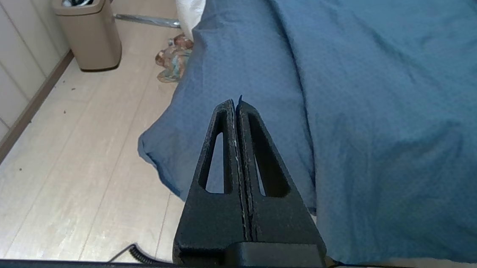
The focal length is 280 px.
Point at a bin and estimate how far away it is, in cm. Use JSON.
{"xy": [87, 27], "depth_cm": 109.7}
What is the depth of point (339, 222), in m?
0.386
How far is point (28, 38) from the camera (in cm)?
105.3
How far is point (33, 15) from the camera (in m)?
1.063
